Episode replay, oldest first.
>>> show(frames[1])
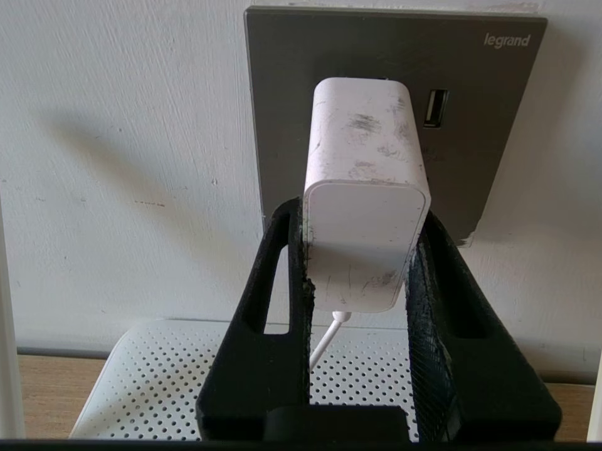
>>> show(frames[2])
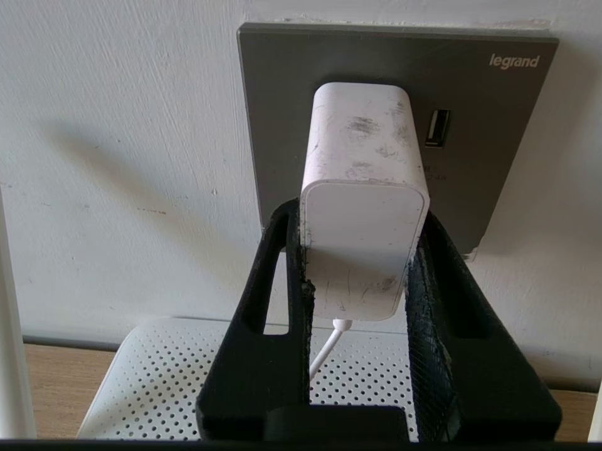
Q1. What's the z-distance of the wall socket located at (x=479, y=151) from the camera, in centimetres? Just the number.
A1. 12.7

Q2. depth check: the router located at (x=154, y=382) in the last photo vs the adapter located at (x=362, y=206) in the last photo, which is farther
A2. router

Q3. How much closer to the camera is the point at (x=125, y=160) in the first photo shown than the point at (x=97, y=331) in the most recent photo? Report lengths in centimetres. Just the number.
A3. 7.7

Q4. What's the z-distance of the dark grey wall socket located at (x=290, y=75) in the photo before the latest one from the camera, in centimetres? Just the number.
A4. 12.7

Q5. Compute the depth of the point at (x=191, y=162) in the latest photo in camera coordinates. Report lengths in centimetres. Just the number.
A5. 15.5

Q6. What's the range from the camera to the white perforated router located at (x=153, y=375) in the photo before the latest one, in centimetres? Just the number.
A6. 19.0

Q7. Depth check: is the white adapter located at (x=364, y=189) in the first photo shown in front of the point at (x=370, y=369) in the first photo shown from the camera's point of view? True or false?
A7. True

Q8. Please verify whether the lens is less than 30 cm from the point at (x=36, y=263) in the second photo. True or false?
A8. True

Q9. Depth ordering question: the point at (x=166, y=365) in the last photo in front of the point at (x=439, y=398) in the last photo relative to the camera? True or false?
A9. False

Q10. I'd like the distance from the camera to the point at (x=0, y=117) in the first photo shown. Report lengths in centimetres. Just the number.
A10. 15.7

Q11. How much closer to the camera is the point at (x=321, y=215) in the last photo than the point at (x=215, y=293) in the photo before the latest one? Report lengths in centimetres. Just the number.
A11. 10.5

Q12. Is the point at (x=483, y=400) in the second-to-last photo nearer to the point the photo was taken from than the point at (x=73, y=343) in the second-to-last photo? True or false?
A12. True

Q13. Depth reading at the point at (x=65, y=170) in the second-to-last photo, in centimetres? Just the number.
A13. 17.0

